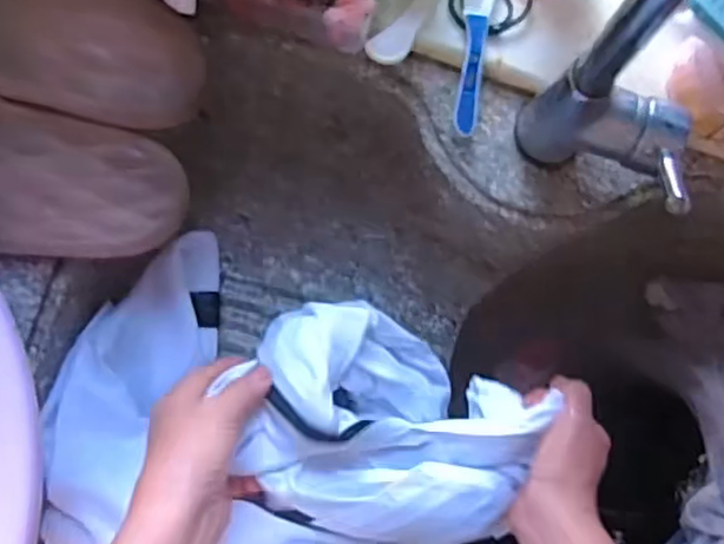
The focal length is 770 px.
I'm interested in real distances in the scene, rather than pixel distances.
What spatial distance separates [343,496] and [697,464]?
36.8 centimetres

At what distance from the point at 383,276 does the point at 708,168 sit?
0.878ft

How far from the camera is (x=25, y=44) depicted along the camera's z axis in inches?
19.81

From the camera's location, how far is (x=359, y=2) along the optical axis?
54.7 cm

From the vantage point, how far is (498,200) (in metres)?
0.559

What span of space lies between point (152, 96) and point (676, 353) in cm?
50.1

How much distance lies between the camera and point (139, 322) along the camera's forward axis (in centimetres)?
57.4

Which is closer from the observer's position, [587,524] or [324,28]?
[587,524]

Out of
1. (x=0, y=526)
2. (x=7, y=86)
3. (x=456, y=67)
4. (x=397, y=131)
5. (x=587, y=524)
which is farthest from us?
(x=397, y=131)

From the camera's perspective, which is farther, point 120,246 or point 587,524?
point 120,246

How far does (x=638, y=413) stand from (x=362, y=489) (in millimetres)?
339

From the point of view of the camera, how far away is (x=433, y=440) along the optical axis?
0.500m

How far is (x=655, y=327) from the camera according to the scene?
70.1 cm

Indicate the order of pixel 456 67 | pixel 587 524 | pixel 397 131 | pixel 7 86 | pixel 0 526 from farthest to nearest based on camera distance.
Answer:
pixel 397 131 > pixel 456 67 > pixel 7 86 > pixel 587 524 > pixel 0 526

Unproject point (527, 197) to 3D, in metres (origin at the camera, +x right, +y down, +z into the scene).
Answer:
(0.122, -0.053, 0.556)

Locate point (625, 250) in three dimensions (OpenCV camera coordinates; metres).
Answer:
(0.247, -0.019, 0.701)

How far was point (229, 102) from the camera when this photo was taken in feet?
2.110

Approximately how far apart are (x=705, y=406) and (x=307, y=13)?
484mm

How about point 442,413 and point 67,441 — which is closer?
point 67,441

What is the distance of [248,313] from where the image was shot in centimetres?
61.6

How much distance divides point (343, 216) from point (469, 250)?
110 millimetres

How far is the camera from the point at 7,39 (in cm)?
50.3

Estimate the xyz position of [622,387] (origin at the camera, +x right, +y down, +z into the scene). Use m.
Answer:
(0.249, 0.111, 0.707)
